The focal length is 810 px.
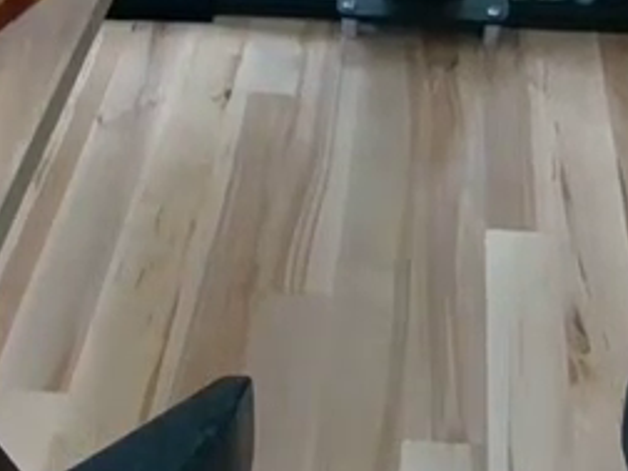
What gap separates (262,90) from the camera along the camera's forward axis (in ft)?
1.92

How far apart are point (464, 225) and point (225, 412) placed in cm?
42.0

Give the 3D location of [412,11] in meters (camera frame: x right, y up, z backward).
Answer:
(0.074, 0.165, -0.599)

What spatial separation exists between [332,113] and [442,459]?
26.6cm

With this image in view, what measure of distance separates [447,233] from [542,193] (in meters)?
0.07

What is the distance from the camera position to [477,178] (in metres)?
0.52

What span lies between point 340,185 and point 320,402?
15.7cm

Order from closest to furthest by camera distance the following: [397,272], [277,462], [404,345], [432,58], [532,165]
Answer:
[277,462] → [404,345] → [397,272] → [532,165] → [432,58]

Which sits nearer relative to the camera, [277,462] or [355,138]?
[277,462]

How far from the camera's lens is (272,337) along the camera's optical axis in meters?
0.45

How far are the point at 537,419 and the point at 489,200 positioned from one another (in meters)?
0.15

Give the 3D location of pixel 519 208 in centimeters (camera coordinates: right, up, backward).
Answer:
(13.1, 1.7, -50.4)

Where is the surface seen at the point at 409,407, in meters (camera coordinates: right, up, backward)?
(0.051, -0.091, -0.419)

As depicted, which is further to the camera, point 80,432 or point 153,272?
point 153,272

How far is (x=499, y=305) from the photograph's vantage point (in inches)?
17.99

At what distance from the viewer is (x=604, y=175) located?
1.698 ft

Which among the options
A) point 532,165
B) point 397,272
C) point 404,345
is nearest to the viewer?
point 404,345

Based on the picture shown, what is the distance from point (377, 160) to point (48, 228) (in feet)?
0.69

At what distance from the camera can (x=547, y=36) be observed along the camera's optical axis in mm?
612

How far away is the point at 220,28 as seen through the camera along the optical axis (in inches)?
25.05

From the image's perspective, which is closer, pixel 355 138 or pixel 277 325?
pixel 277 325

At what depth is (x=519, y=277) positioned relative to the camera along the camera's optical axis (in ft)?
1.54

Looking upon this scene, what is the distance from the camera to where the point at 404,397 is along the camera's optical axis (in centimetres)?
42.4
